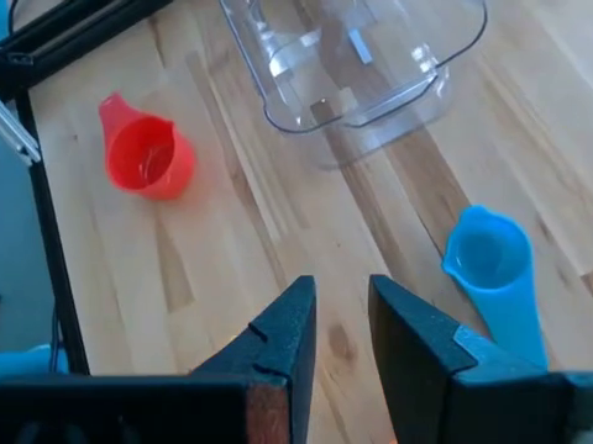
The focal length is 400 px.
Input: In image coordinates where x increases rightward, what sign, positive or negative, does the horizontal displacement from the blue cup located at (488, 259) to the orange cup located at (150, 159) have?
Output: negative
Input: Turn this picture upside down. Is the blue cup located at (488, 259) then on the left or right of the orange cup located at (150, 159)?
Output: left
